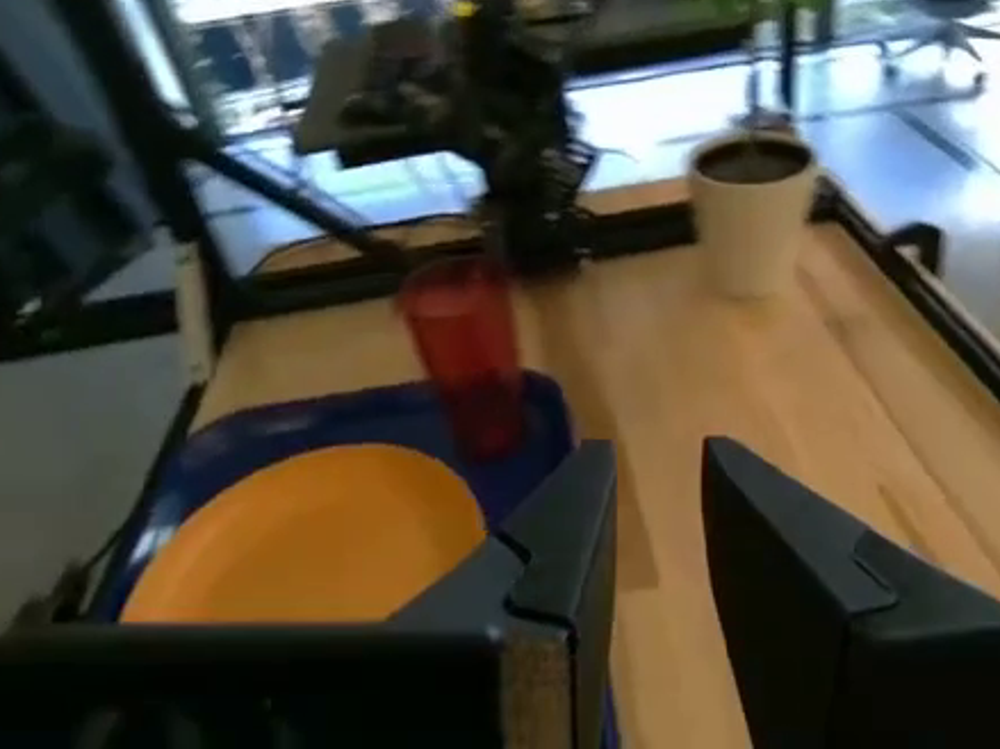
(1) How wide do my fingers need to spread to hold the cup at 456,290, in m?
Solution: 0.076 m.
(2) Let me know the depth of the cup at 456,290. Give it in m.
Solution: 0.593 m.
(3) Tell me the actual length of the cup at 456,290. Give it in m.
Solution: 0.170 m.
